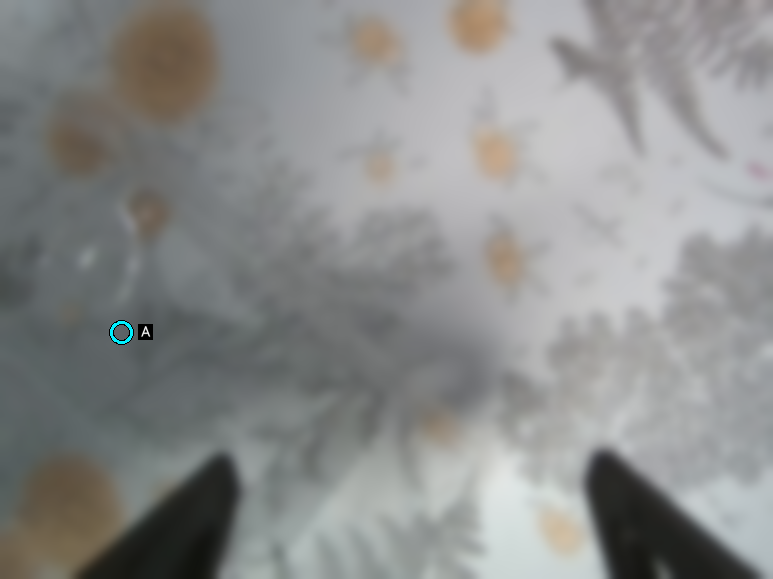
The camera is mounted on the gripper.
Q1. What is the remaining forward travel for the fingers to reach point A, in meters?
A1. roughly 0.053 m

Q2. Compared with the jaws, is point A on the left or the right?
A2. left

